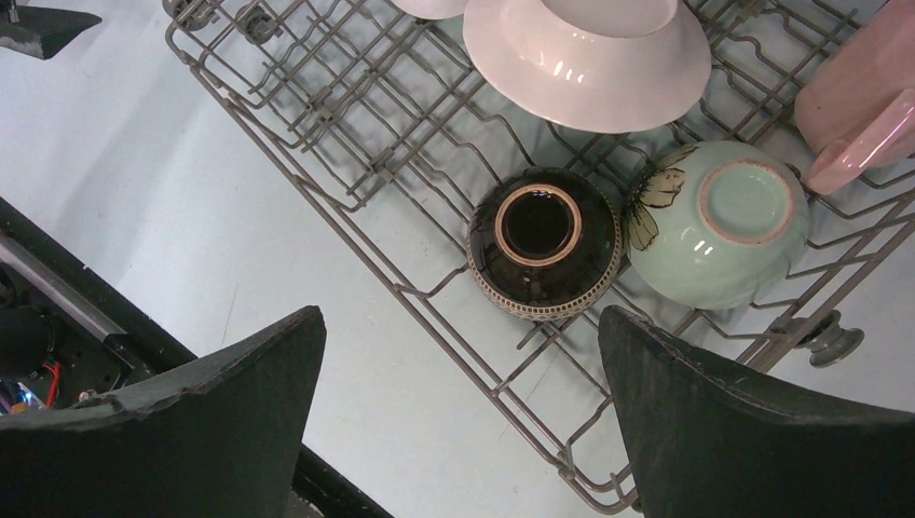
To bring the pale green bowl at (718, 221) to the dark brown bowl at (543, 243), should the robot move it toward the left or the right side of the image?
Left

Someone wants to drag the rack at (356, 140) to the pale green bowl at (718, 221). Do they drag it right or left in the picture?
Right

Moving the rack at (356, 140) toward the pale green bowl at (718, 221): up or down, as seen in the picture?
Down

